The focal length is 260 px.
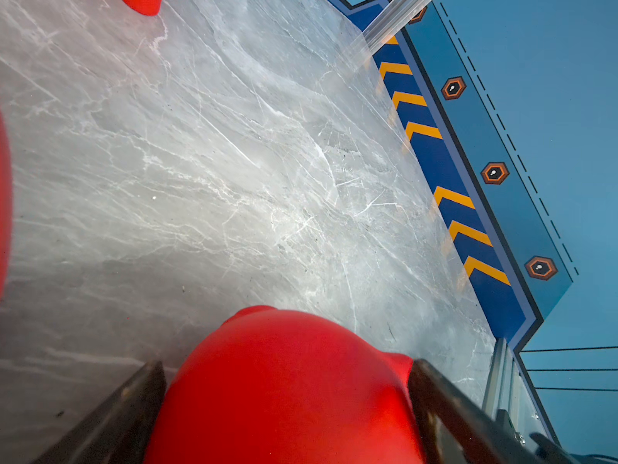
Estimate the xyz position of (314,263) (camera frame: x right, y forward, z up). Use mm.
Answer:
(4, 228, -26)

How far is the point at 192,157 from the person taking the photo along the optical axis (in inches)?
6.68

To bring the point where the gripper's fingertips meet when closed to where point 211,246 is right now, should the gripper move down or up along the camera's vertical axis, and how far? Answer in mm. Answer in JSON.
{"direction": "up", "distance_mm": 41}

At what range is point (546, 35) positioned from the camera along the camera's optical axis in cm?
51.1

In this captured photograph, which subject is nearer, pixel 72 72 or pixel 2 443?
pixel 2 443

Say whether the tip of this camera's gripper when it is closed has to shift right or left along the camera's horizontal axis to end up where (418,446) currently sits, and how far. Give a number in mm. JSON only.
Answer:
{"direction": "right", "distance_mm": 41}

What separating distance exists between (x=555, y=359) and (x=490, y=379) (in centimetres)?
21.7

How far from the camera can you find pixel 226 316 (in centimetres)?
15.4

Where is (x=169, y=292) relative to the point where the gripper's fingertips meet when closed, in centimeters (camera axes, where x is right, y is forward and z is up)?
(-6.8, 3.9, 1.9)

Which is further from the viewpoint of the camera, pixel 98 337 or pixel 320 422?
pixel 98 337

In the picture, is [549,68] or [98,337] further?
[549,68]

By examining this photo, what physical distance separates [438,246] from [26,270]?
0.52 meters

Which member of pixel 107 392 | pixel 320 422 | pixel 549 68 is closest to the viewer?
pixel 320 422

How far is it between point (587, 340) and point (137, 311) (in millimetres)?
755

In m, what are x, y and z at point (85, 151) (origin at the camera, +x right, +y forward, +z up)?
(-0.115, 0.124, 0.039)

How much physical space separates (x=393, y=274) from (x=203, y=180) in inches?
9.84

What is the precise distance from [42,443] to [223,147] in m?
0.17

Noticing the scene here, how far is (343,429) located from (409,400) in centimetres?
3.3

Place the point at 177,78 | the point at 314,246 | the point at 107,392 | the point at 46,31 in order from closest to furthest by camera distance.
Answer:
the point at 107,392 → the point at 46,31 → the point at 177,78 → the point at 314,246

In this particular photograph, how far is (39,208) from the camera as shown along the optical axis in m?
0.10

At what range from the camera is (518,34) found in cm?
53.2

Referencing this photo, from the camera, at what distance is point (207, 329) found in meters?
0.14

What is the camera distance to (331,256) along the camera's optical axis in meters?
0.25

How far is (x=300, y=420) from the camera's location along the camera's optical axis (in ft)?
0.23

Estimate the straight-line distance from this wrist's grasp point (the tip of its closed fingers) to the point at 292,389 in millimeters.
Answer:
24

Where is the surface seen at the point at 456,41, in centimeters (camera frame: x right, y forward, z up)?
(31.9, 58.8, 38.9)

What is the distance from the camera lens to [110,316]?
113 millimetres
